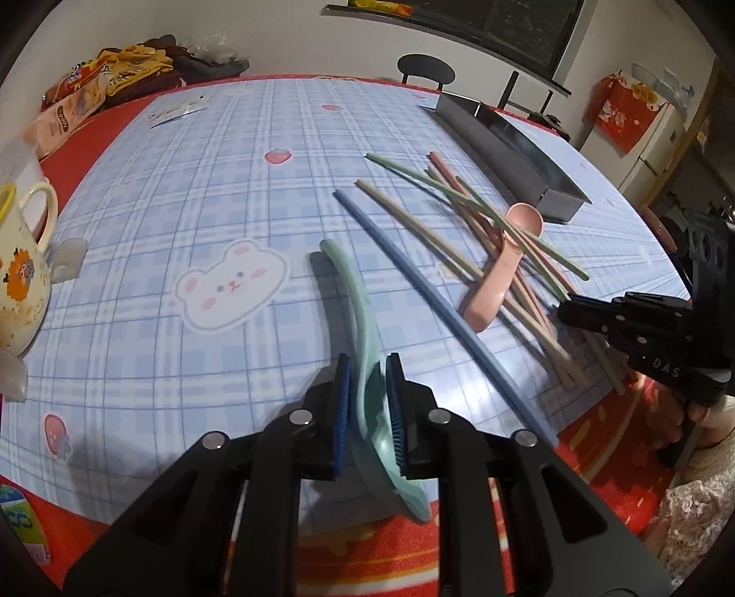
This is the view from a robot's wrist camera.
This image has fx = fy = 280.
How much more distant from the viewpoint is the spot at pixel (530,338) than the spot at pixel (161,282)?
approximately 1.1 in
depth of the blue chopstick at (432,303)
approximately 6.4 in
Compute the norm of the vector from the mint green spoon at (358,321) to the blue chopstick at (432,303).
approximately 2.1 in
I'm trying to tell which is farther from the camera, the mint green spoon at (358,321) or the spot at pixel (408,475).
the mint green spoon at (358,321)
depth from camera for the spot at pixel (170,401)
approximately 4.0 in
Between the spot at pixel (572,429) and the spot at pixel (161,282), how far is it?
approximately 10.5 in
